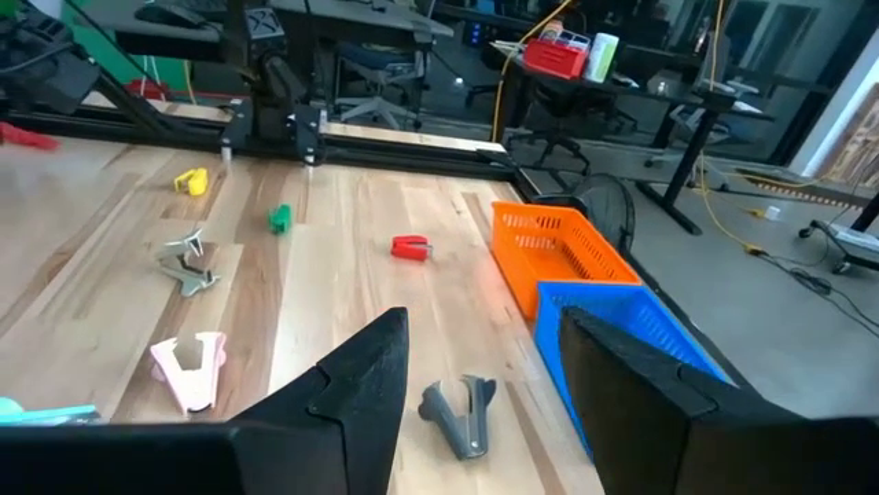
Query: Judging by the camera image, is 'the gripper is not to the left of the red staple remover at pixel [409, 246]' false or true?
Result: True
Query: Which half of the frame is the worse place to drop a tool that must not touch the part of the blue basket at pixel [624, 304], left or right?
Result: Right
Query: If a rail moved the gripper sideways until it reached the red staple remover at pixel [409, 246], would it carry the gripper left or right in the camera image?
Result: Left
